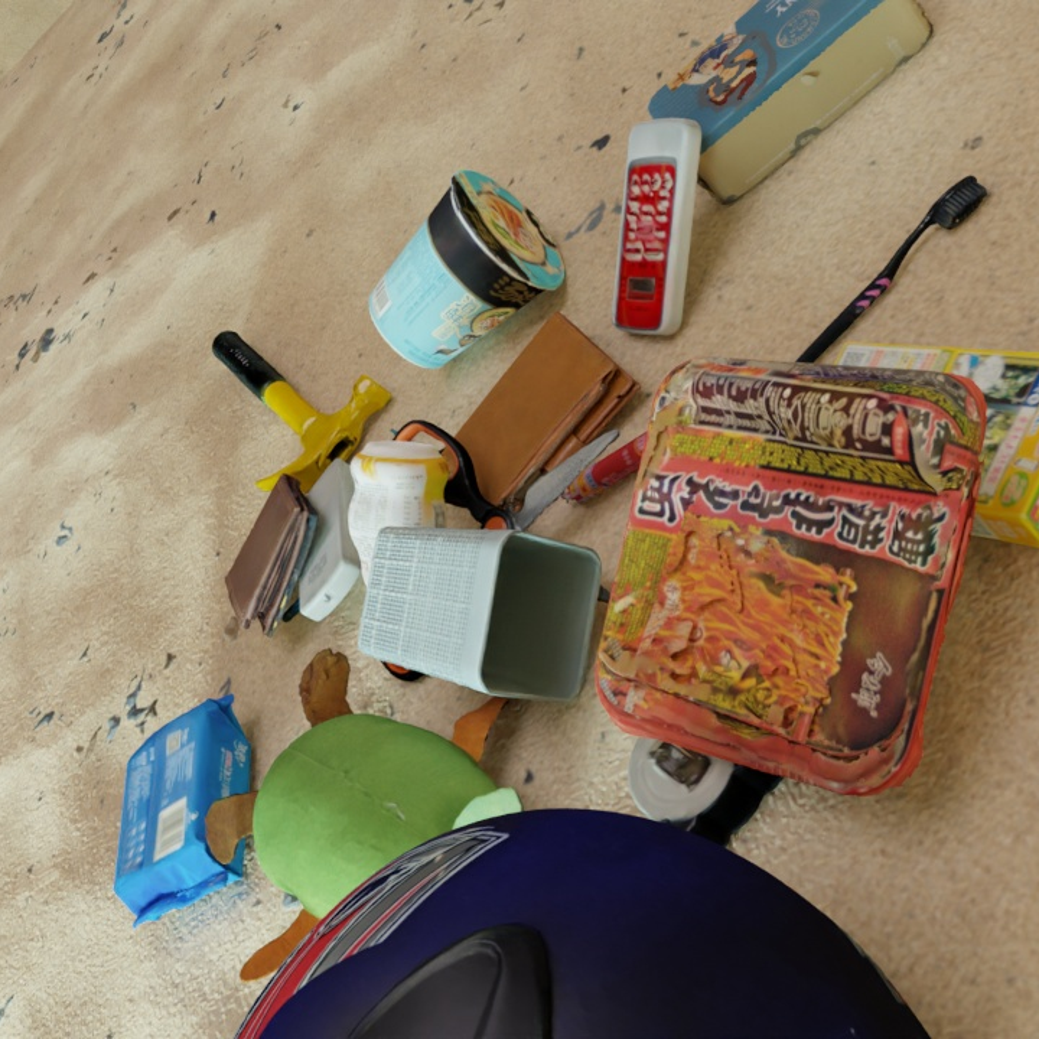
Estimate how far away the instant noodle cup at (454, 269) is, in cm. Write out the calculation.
Opposite edges: (374, 325), (533, 213)
True size across the view ≈ 14.5 cm
Size in pixels = √((533 − 374)² + (325 − 213)²) = 194 px
Focal length ≈ 1320 px
Depth = focal length × true size ÷ size in pixels = 1320 × 14.5 ÷ 194 = 98.7 cm
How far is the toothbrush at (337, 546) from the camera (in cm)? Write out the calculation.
Opposite edges: (293, 604), (449, 474)
True size across the view ≈ 15.0 cm
Size in pixels = √((449 − 293)² + (604 − 474)²) = 203 px
Depth = focal length × true size ÷ size in pixels = 1320 × 15.0 ÷ 203 = 97.5 cm
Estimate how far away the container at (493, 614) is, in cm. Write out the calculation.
Opposite edges: (360, 617), (596, 617)
True size across the view ≈ 13.7 cm
Size in pixels = 596 − 360 = 236 px
Depth = focal length × true size ÷ size in pixels = 1320 × 13.7 ÷ 236 = 76.6 cm
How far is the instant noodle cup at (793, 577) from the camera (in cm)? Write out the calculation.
Opposite edges: (832, 364), (746, 768)
True size across the view ≈ 19.1 cm
Size in pixels = √((832 − 746)² + (768 − 364)²) = 413 px
Depth = focal length × true size ÷ size in pixels = 1320 × 19.1 ÷ 413 = 61.0 cm
